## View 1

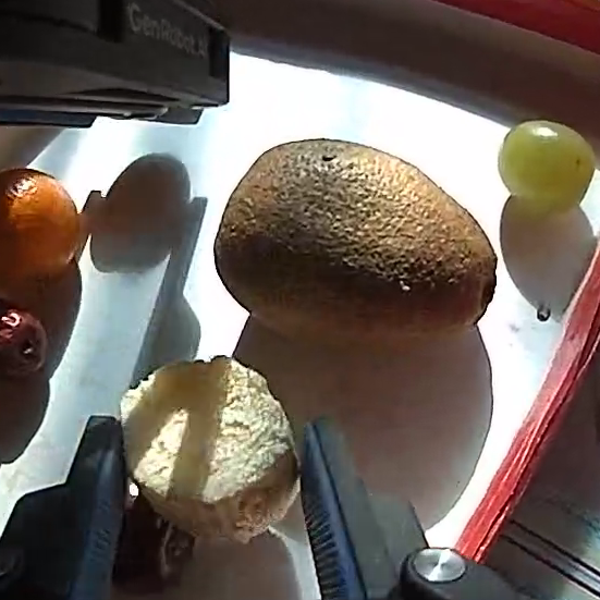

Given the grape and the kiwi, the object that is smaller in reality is the grape.
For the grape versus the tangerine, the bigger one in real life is the tangerine.
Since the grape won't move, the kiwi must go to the right in the image to meet it.
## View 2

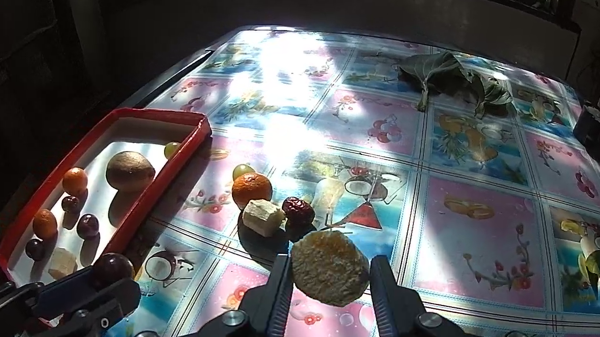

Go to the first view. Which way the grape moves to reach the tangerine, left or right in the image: left.
